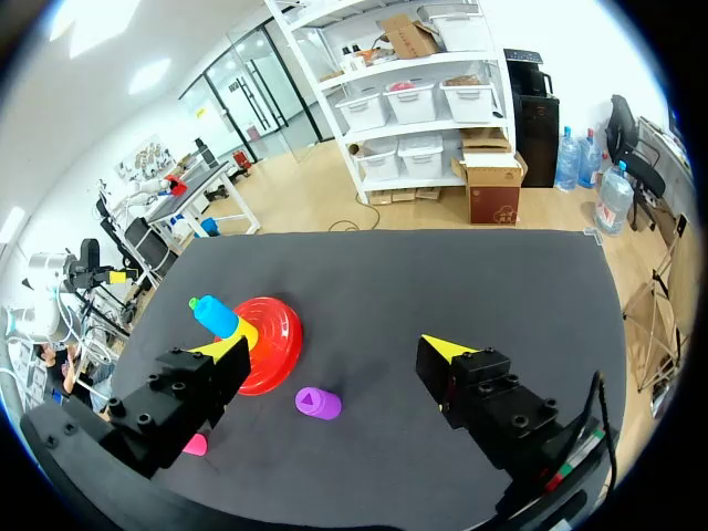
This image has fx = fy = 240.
Pick the nearer of the spot at (358, 373) and the spot at (291, 285).

The spot at (358, 373).

Distance from camera: which is greater, the spot at (389, 383) or the spot at (481, 236)?

The spot at (481, 236).

Which object has the greater depth, the spot at (311, 157) or the spot at (456, 120)?

The spot at (311, 157).

